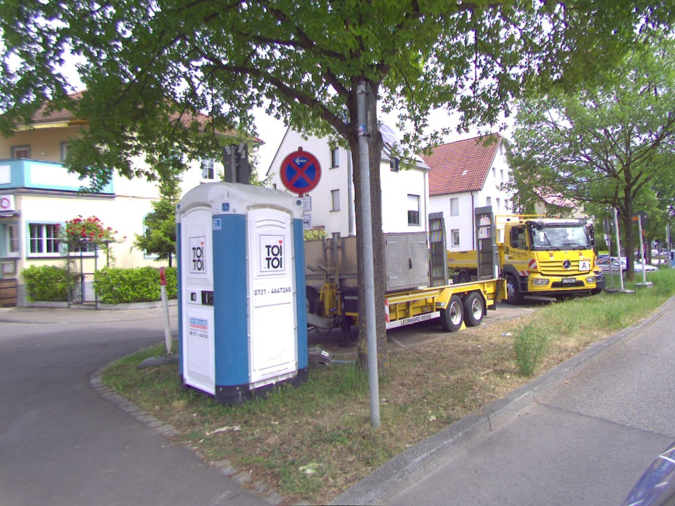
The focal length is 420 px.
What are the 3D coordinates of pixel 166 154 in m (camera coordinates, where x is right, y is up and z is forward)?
(-3.39, 1.88, 8.26)

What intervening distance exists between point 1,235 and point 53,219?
1.70m

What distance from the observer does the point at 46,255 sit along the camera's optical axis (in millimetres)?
15110

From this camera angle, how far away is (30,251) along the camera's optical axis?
14.9 metres

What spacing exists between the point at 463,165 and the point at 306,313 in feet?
123

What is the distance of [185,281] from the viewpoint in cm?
479

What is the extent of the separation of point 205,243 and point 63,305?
12.9 meters

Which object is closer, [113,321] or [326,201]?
[113,321]

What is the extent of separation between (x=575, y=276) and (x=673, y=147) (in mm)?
8056

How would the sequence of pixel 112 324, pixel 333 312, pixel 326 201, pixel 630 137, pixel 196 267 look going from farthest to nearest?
pixel 326 201, pixel 630 137, pixel 112 324, pixel 333 312, pixel 196 267

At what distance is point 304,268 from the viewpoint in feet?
16.1

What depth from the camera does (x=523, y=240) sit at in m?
14.1

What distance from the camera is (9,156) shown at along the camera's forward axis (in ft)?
58.0

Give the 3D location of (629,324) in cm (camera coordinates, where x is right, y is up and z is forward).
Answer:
(552, -130, 795)

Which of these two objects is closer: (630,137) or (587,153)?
(587,153)

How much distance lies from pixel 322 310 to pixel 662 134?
688 inches

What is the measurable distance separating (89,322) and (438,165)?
3775 centimetres

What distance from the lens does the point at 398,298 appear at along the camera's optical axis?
742 centimetres

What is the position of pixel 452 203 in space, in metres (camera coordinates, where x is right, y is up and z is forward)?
(11.00, 4.61, 40.12)

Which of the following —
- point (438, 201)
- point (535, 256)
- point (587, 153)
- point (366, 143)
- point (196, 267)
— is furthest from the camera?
point (438, 201)

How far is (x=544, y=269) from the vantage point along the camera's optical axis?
1275 cm

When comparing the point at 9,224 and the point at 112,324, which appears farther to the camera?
the point at 9,224

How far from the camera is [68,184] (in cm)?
1564
